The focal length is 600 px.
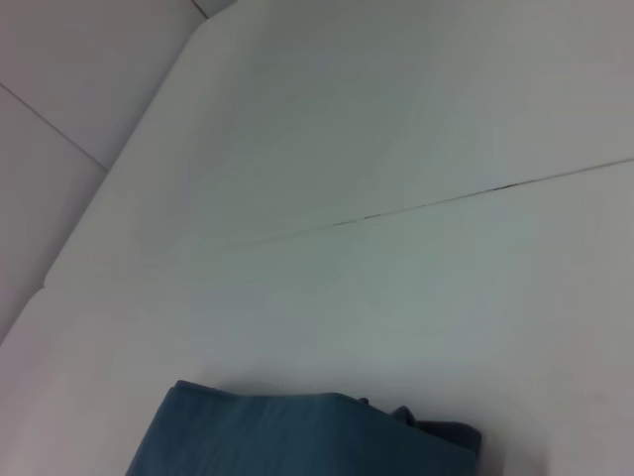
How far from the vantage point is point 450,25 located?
0.567 meters

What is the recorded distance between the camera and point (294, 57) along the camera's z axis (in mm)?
764

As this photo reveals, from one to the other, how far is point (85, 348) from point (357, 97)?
38.8cm

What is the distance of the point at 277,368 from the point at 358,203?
14.8cm

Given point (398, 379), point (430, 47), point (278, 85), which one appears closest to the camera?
point (398, 379)

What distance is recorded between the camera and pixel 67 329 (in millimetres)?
705

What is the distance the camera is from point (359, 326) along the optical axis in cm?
40.3

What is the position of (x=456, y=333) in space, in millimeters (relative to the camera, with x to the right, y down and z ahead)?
(78, 54, 350)

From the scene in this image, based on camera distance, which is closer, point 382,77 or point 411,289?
point 411,289

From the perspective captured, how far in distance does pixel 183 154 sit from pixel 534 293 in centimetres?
58.1

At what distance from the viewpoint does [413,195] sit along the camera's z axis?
1.476 feet

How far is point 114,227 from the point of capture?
2.652 ft

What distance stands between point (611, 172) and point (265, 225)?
30.5 cm

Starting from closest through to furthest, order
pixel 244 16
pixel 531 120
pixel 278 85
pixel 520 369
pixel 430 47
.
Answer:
pixel 520 369
pixel 531 120
pixel 430 47
pixel 278 85
pixel 244 16

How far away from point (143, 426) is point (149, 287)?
18.4 centimetres

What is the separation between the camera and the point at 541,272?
339 mm

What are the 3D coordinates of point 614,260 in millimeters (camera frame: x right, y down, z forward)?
(152, 10, 316)

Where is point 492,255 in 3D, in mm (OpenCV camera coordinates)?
(104, 9, 368)

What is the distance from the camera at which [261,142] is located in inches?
26.59

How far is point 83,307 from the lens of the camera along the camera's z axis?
715mm

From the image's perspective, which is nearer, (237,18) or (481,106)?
(481,106)

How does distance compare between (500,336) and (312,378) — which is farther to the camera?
(312,378)

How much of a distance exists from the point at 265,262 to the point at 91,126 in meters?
0.592
